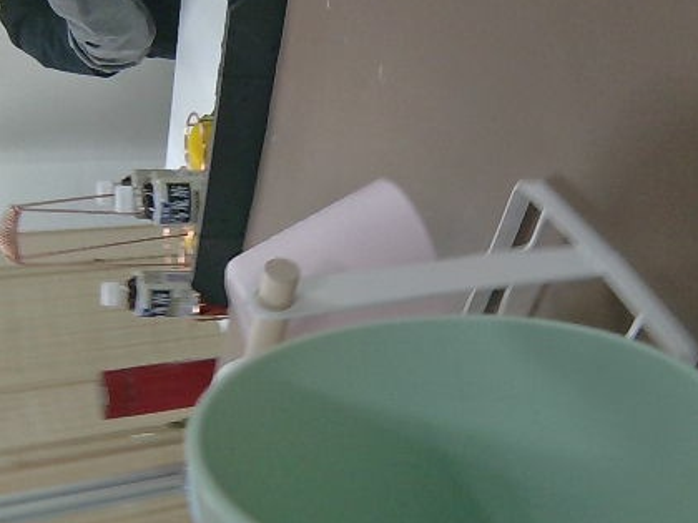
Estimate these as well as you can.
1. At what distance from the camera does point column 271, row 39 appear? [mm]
about 703 millimetres
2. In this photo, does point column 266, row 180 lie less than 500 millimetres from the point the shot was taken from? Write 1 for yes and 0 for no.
0
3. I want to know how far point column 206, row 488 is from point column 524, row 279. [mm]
about 211 millimetres
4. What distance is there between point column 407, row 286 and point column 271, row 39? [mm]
about 452 millimetres
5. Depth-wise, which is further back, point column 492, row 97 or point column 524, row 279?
point column 492, row 97
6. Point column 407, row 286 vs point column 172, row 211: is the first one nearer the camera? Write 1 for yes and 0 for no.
1
